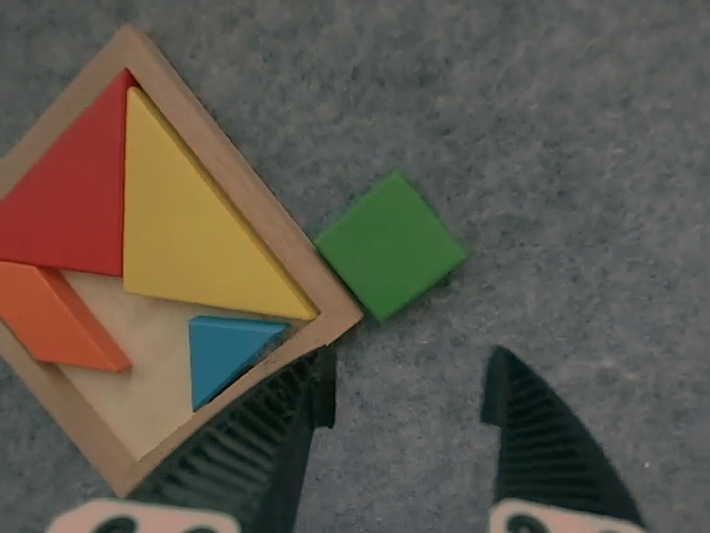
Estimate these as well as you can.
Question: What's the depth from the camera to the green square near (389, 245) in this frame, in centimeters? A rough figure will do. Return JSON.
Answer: {"value_cm": 16}

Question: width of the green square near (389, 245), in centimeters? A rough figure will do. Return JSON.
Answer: {"value_cm": 4}

